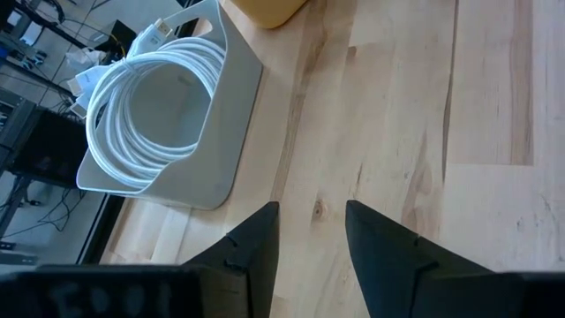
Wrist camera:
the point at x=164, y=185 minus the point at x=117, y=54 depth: -248.9 cm.
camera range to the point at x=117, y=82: 28.5 cm.
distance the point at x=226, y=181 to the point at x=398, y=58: 18.3 cm.
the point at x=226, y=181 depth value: 26.7 cm.
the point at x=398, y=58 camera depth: 23.2 cm.
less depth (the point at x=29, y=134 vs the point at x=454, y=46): The point at x=454, y=46.
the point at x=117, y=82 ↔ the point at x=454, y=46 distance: 30.3 cm.
